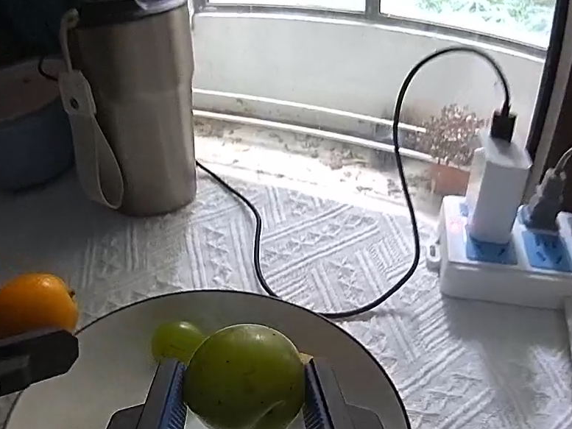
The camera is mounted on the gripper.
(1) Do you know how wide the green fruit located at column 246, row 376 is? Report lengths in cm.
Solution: 3.1 cm or so.
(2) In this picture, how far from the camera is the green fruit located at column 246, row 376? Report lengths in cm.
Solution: Its depth is about 11.0 cm.
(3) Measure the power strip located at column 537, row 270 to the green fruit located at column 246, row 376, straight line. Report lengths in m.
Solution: ~0.209 m
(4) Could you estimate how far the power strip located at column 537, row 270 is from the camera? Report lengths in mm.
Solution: Looks like 227 mm.
